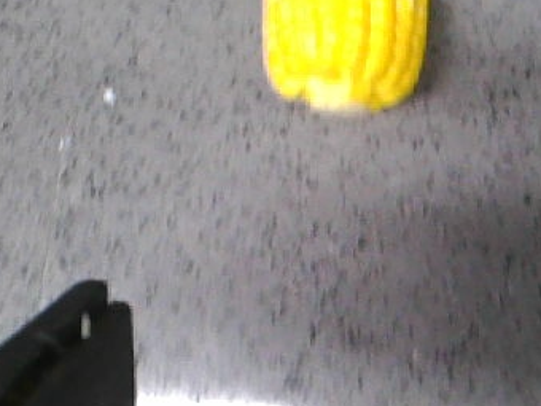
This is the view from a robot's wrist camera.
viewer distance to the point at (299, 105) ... 26.3 cm
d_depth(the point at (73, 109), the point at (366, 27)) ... 4.9 cm
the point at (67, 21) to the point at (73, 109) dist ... 3.1 cm
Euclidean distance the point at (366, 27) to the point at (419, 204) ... 6.5 cm
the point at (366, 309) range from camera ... 25.4 cm
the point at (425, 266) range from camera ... 25.4 cm
